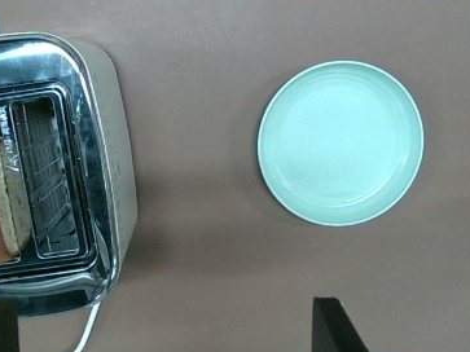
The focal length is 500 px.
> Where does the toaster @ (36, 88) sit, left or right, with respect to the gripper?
Should be left.
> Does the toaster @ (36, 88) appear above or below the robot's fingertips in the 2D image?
The toaster @ (36, 88) appears above the robot's fingertips in the 2D image.
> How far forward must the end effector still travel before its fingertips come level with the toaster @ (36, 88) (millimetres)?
The toaster @ (36, 88): 259 millimetres.
